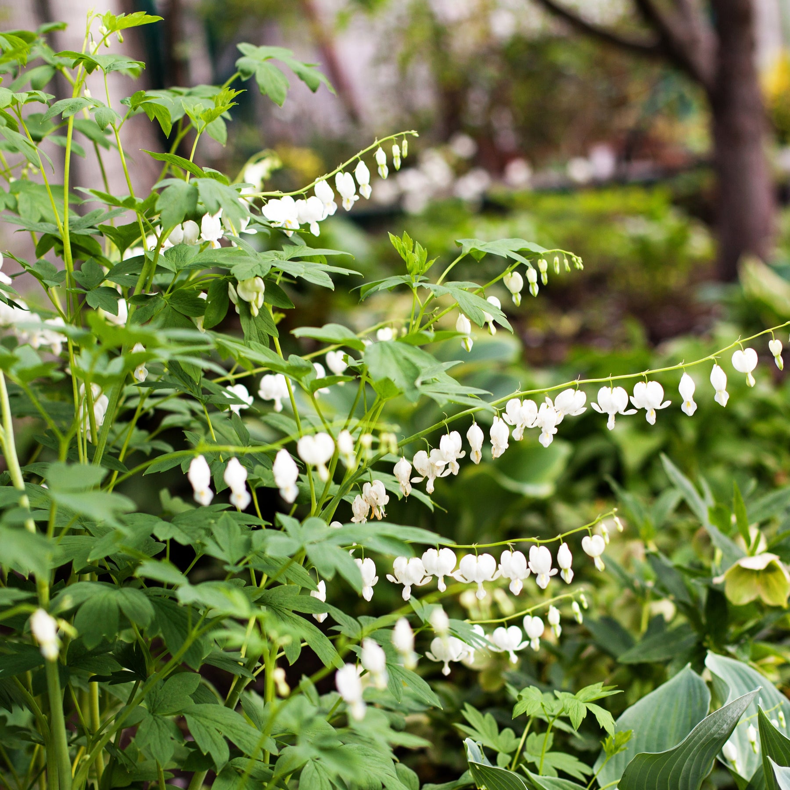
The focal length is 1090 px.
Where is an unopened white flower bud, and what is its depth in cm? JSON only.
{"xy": [46, 633], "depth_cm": 50.8}
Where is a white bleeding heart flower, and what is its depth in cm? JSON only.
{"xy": [351, 691], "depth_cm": 51.4}
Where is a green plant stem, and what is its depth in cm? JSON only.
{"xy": [336, 168], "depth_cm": 67.6}
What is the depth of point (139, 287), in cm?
65.7
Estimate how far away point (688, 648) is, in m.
0.895
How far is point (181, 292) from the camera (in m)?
0.652
